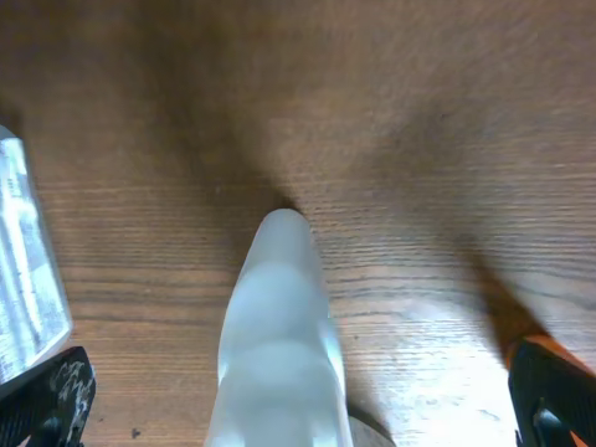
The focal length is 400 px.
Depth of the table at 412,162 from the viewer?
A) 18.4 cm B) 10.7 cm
A
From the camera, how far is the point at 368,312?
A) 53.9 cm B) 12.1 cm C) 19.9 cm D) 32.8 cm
C
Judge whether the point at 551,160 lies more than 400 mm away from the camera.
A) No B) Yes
A
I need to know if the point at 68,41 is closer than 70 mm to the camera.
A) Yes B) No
B
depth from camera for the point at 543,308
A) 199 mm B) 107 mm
A
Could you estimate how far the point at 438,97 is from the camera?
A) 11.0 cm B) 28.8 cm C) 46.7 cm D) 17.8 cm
D
